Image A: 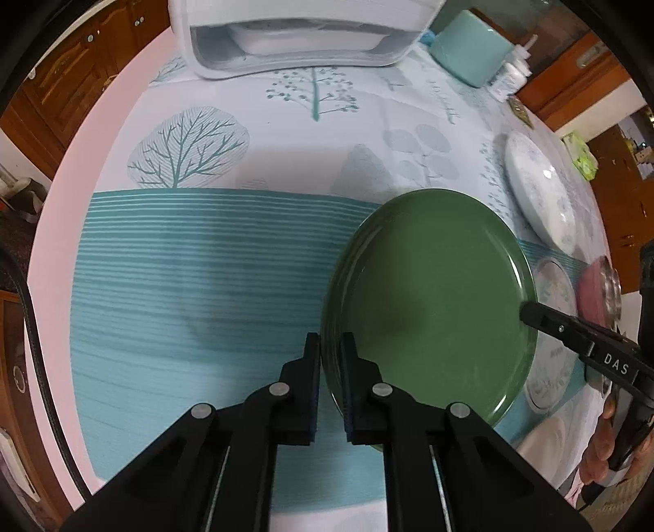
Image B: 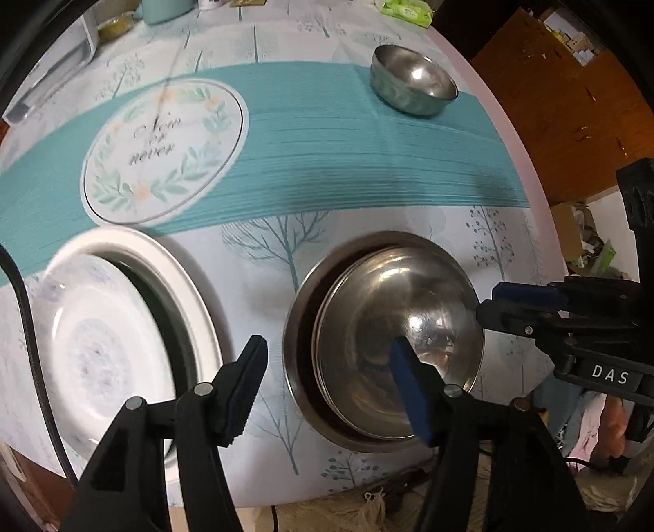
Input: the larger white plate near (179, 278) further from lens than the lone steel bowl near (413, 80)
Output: nope
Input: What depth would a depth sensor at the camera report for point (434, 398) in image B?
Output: 7.2 cm
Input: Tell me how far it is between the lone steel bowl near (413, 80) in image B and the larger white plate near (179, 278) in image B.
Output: 33.7 cm
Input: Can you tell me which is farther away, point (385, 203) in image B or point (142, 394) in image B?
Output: point (385, 203) in image B
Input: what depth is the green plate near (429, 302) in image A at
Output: 14.5 cm
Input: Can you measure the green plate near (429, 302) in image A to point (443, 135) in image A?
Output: 18.7 cm
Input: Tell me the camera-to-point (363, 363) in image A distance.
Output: 9.5 cm
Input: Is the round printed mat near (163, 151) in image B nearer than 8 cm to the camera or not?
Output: nope
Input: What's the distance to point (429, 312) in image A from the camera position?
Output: 14.5 cm
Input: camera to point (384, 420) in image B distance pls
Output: 13.0 cm
